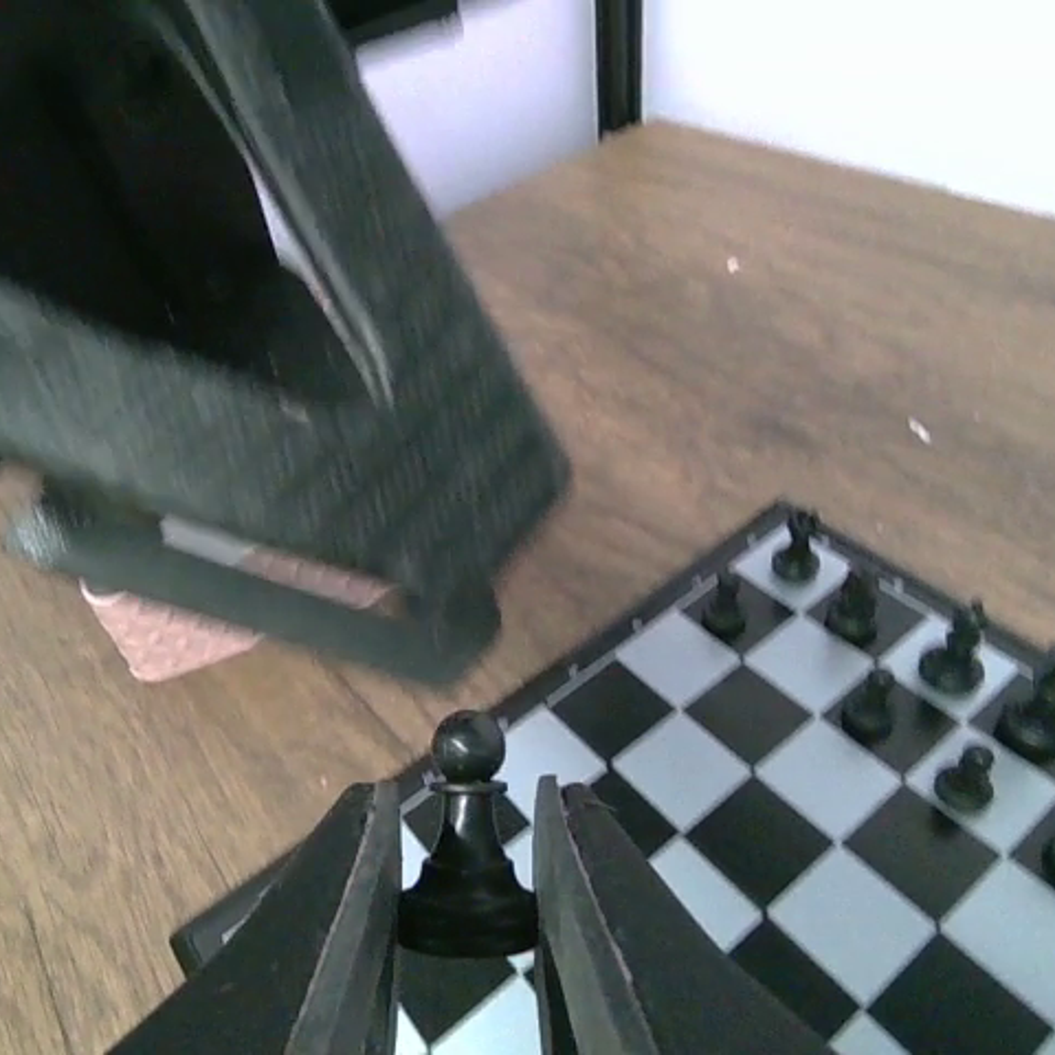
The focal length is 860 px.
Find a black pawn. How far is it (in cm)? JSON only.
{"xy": [460, 849], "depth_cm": 8.9}
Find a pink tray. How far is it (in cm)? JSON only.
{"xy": [183, 640], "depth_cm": 35.0}
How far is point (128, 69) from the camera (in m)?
0.10
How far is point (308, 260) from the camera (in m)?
0.06
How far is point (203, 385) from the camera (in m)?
0.06
